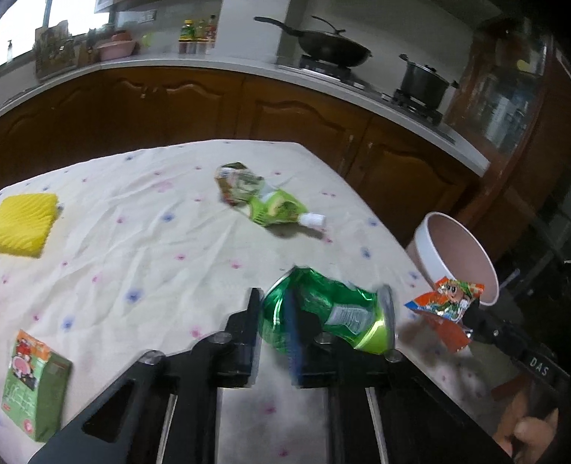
### Tell me the distance from the camera to the spot at (268, 81). I need it in centimetres.
The depth is 65.6cm.

### Could you check if the spot at (459, 221) is closer to the camera than 40cm?
nope

### Tell me whether the spot at (293, 108) is closer to the camera than the spot at (303, 384).
nope

### Which sits closer to the camera, the spot at (349, 315) or the spot at (254, 220), in this frame?
The spot at (349, 315) is the nearer one.

### Camera distance of the spot at (231, 384)? I need it in centimetres.
The spot at (231, 384) sits about 6.3cm away.

### Using depth, how far is the spot at (349, 315) from the spot at (254, 220)? I need it in centimetres.
Best guess: 17.3cm.

### How far do you reckon the spot at (268, 81) is from the spot at (231, 384)? I need it in centimetres.
Approximately 81.4cm.

### The spot at (293, 108) and the spot at (303, 384): distance? I need it in centimetres.
Estimated: 79.0cm.

